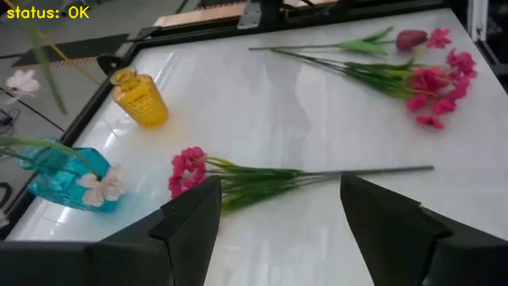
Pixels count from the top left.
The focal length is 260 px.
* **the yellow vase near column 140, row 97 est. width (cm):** 7.2
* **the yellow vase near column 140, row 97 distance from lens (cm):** 43.7
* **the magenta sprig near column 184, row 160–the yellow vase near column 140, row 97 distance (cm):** 15.0
